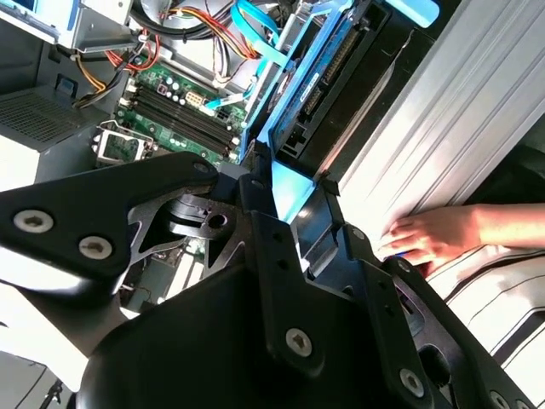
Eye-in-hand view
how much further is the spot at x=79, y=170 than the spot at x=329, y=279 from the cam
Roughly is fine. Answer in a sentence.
Taking the spot at x=329, y=279 as the reference, the spot at x=79, y=170 is farther away by 325 millimetres.
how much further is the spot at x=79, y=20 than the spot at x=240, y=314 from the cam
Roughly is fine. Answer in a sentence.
Taking the spot at x=240, y=314 as the reference, the spot at x=79, y=20 is farther away by 197 millimetres.
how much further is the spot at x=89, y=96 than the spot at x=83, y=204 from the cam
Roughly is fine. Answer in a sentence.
Taking the spot at x=83, y=204 as the reference, the spot at x=89, y=96 is farther away by 345 millimetres.
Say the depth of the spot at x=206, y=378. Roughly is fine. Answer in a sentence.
Along the camera's viewing axis, the spot at x=206, y=378 is 57 millimetres out.
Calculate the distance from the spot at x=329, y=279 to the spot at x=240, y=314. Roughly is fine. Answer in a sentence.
The 3D distance between the spot at x=329, y=279 and the spot at x=240, y=314 comes to 51 millimetres.
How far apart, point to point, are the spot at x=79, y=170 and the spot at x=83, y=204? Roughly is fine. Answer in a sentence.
The actual distance between the spot at x=79, y=170 and the spot at x=83, y=204 is close to 424 millimetres.
